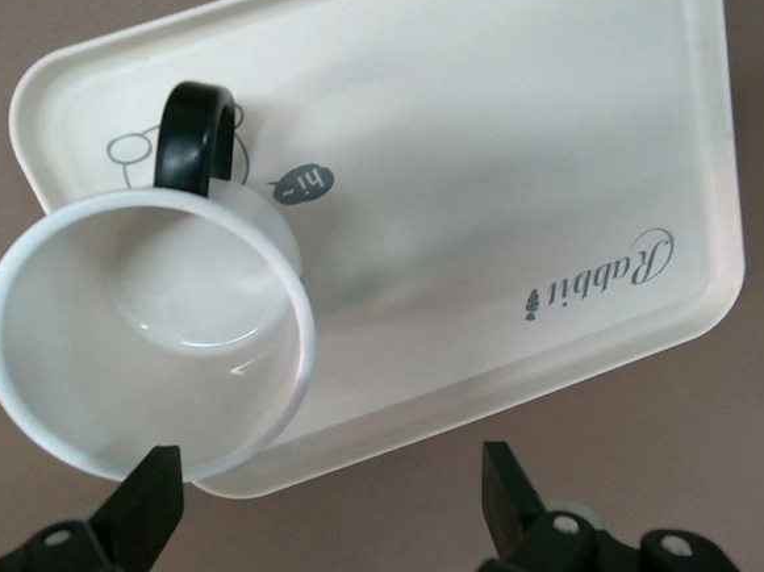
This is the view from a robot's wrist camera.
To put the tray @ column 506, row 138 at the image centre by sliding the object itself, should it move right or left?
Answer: left
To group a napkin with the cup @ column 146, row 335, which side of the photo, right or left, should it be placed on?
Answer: left
